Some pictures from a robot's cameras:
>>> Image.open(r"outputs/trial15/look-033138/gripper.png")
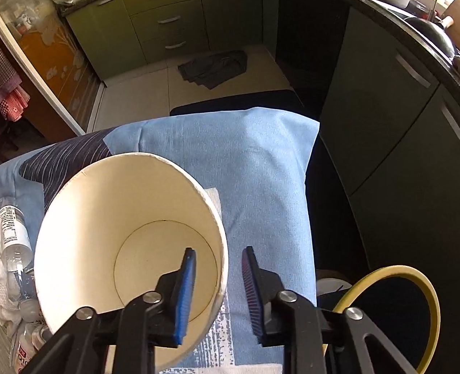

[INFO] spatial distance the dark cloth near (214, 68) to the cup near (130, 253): 154.1 cm.
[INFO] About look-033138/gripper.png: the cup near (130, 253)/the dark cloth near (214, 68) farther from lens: The dark cloth.
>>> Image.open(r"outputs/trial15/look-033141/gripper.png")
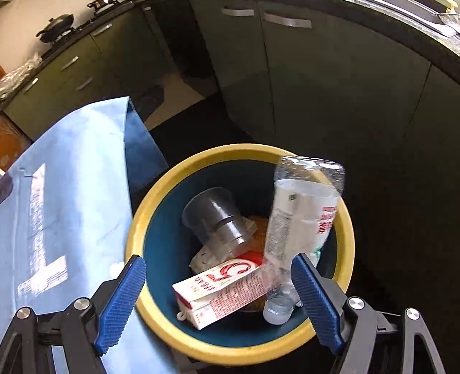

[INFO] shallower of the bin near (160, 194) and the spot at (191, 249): The bin near (160, 194).
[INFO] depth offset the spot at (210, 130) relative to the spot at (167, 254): 93.6 cm.
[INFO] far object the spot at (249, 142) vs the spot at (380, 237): The spot at (249, 142).
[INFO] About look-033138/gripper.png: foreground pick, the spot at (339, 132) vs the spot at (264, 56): The spot at (339, 132).
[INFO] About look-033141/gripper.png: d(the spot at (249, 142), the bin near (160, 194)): 87.1 cm.
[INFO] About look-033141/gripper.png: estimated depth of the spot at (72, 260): 16.8 cm.
